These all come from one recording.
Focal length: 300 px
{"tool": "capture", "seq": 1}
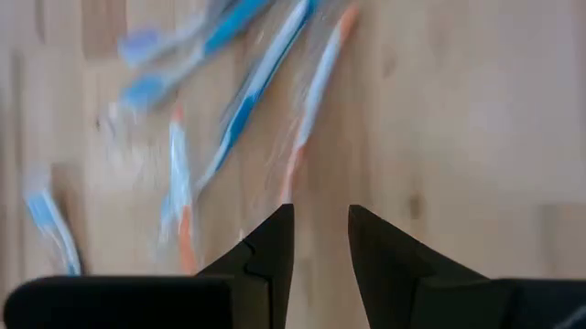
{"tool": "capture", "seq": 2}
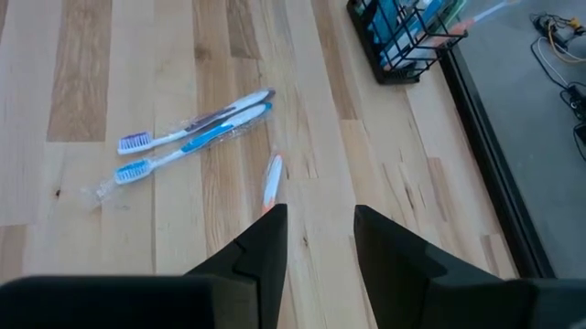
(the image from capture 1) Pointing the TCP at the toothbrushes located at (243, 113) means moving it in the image up.
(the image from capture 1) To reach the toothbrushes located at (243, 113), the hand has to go left.
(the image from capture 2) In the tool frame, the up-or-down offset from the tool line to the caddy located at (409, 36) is 7.7 cm up.
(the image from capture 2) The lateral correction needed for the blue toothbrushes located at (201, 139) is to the left.
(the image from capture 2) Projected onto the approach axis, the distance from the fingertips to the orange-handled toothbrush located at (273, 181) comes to 20.3 cm.
